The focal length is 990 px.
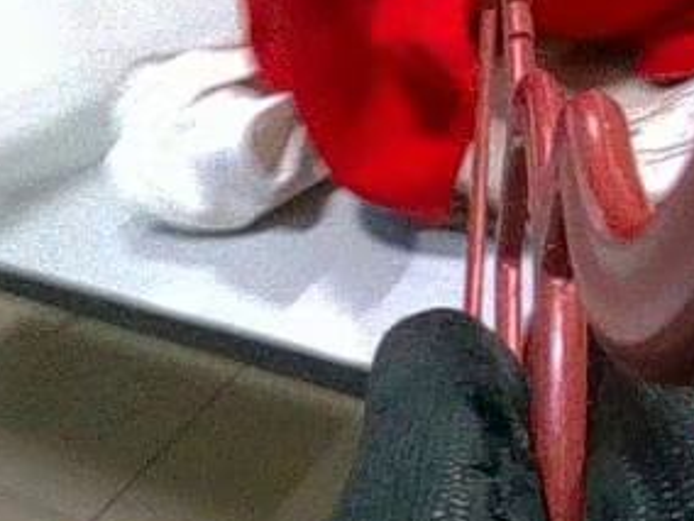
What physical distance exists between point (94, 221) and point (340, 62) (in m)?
0.13

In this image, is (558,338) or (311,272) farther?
(311,272)

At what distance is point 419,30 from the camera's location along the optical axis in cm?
27.7

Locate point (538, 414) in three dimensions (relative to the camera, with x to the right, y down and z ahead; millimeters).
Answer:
(14, 12, 73)

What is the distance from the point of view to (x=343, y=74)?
0.29m

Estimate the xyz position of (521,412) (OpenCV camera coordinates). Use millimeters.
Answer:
(13, 11, 73)

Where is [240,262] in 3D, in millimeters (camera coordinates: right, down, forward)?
(-34, 1, 327)

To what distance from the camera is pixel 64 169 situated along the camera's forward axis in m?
0.41

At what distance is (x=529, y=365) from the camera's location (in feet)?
0.26

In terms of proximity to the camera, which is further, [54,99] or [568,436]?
[54,99]

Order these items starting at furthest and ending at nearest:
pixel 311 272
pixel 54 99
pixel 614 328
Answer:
1. pixel 54 99
2. pixel 311 272
3. pixel 614 328

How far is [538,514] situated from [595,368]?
15 millimetres

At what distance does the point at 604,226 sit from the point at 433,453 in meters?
0.02

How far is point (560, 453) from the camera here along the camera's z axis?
0.07 m

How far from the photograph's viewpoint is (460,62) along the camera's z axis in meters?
0.27

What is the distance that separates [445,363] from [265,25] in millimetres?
244

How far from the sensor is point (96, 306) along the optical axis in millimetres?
335

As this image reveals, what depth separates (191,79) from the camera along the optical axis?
0.36m

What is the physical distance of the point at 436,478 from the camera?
0.06 m

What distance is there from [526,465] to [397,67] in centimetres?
22.8

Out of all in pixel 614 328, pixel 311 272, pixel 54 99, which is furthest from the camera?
pixel 54 99
